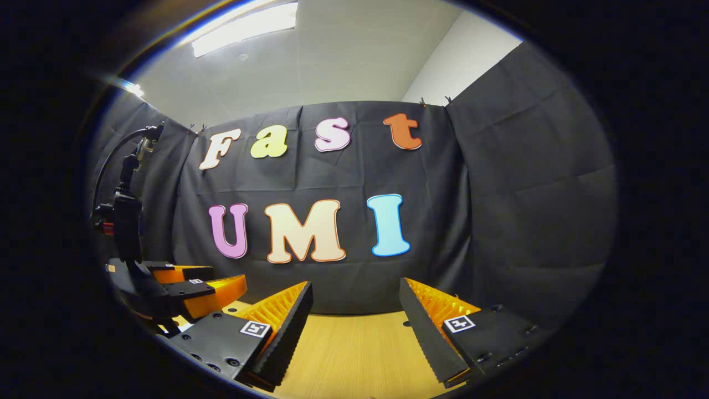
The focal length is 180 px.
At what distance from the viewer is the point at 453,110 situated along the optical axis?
924 millimetres

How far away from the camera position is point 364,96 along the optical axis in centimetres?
216.3

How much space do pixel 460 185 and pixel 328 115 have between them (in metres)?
0.90

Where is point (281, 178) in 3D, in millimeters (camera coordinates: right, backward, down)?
(-358, -814, -142)

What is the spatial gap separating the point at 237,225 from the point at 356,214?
1.893 ft

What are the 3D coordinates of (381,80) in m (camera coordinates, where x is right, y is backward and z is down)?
(0.374, -1.830, -1.910)

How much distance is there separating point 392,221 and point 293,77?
2264mm

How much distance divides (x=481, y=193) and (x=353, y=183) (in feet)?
2.24

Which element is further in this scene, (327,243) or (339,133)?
(339,133)

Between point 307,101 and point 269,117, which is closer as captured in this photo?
point 269,117

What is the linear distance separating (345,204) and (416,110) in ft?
2.91

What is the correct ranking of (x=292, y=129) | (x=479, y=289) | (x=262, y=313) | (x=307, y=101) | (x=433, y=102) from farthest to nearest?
1. (x=307, y=101)
2. (x=433, y=102)
3. (x=292, y=129)
4. (x=479, y=289)
5. (x=262, y=313)

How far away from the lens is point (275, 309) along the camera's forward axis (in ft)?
0.29

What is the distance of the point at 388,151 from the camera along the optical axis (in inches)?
35.16

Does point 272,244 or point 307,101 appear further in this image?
point 307,101

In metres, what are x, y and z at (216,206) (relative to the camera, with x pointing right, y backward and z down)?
(-0.724, -0.728, 0.017)

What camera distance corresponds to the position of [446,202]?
2.692 ft

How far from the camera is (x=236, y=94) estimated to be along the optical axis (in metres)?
1.56

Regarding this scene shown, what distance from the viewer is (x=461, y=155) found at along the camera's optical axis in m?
0.90

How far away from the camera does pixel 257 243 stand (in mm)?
723

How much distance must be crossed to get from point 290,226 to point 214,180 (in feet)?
1.93

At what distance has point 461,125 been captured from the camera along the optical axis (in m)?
0.88

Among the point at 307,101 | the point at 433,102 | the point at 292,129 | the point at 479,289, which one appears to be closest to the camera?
the point at 479,289
